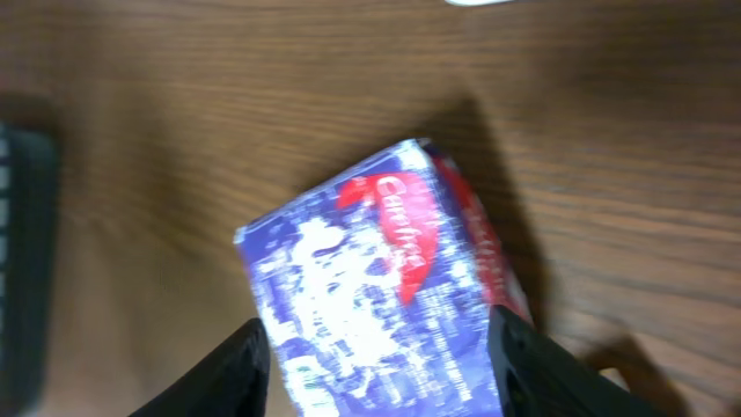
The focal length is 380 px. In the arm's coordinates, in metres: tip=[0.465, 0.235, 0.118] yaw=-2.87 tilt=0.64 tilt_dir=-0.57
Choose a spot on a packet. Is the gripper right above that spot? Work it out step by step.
Packet: pixel (382, 276)
Where the gripper would land: (416, 311)
Offset right in the image: about -0.013 m
Offset up in the image: about 0.011 m
Image right, in the arm's axes = (cos(yaw), sin(yaw)) = (cos(-2.87), sin(-2.87)) = (-0.963, -0.268)
Image up, in the arm's axes = (-sin(yaw), cos(yaw)) = (0.268, -0.963)
Move = offset right * image right + offset up * image up = -0.013 * (-0.963, -0.268) + 0.011 * (0.268, -0.963) = (0.015, -0.007) m
Target = tip + move = (0.465, 0.235) + (0.015, -0.007) = (0.480, 0.228) m
Distance to move = sqrt(0.015^2 + (-0.007)^2) = 0.017 m
Lined up (within 0.02 m)? 0.017 < 0.02, so yes
